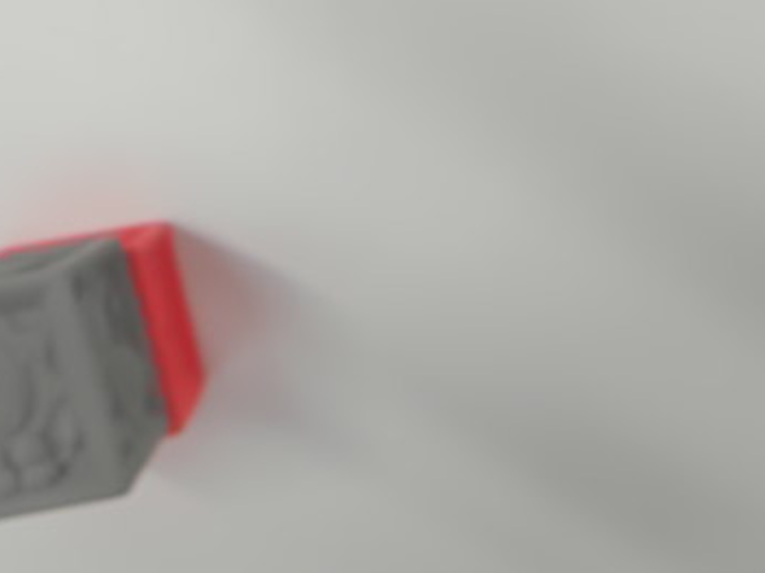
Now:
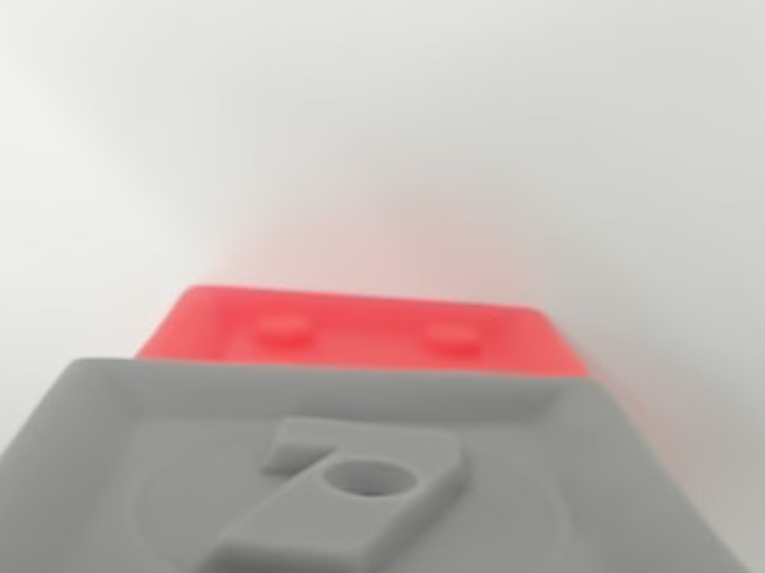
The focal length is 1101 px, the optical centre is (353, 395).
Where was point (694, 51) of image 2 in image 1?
[192, 83]
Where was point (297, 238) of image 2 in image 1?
[40, 217]
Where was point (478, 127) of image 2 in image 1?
[106, 143]
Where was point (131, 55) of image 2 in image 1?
out of view
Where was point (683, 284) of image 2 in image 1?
[228, 192]
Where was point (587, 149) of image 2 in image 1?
[160, 140]
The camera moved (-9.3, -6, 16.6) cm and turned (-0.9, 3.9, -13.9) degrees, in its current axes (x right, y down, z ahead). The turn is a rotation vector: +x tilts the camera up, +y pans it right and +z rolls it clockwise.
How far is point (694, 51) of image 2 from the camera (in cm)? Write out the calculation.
In image 1: (192, 83)
Lens distortion: small
Corrected for the turn = (192, 83) rotated by (0.9, -3.9, 13.9) degrees = (198, 22)
Disparity in x = 198 - 694 = -496 px
Pixels from centre = 198 - 353 = -155 px
Depth = (focal length * move right - pixels from centre * move ahead) / disparity = (1101 * (-9.3) - (-155) * 16.6) / (-496) = (-10239.3 - (-2573)) / (-496) = -7666.3 / (-496) = 15.5 cm
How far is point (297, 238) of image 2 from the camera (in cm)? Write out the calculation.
In image 1: (40, 217)
Lens distortion: small
Corrected for the turn = (40, 217) rotated by (0.9, -3.9, 13.9) degrees = (13, 115)
Disparity in x = 13 - 297 = -284 px
Pixels from centre = 13 - 353 = -340 px
Depth = (focal length * move right - pixels from centre * move ahead) / disparity = (1101 * (-9.3) - (-340) * 16.6) / (-284) = (-10239.3 - (-5644)) / (-284) = -4595.3 / (-284) = 16.2 cm
